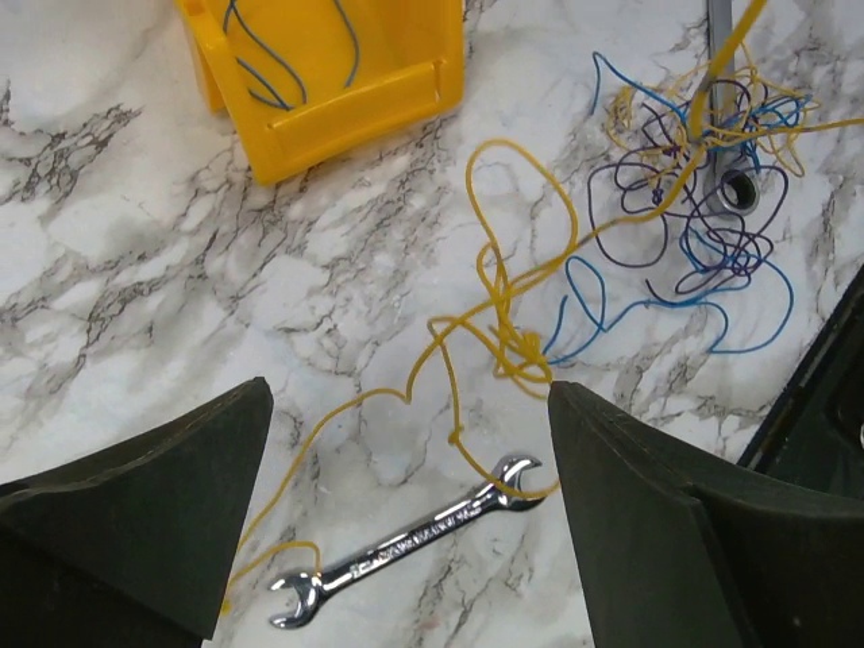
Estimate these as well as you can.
### Regarding the picture, is the yellow bin at (407, 50) down or up from the wrench at (313, 587)?
up

### is the robot hand on the right or left of the wrench at (313, 587) in this shot?
right

